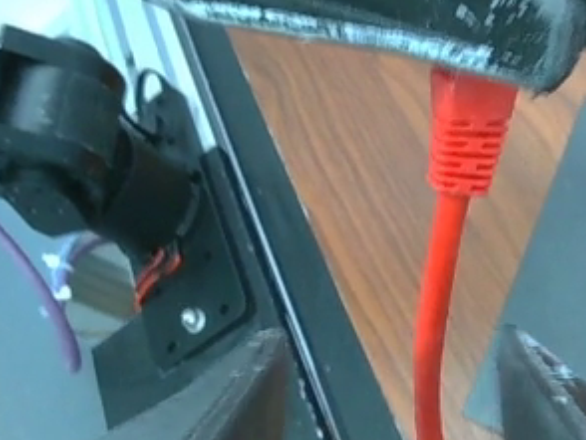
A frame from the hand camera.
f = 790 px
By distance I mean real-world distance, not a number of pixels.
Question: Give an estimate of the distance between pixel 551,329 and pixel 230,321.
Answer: 189 millimeters.

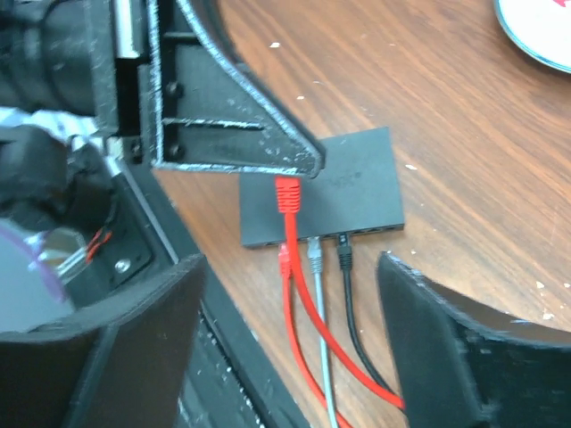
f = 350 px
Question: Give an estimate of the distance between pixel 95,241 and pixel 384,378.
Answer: 354 millimeters.

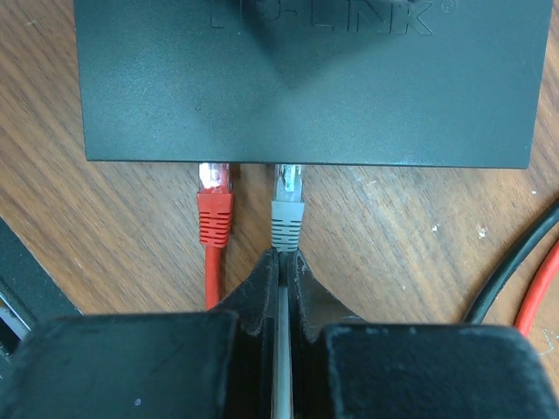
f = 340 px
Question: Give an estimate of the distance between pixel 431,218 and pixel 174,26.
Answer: 126 millimeters.

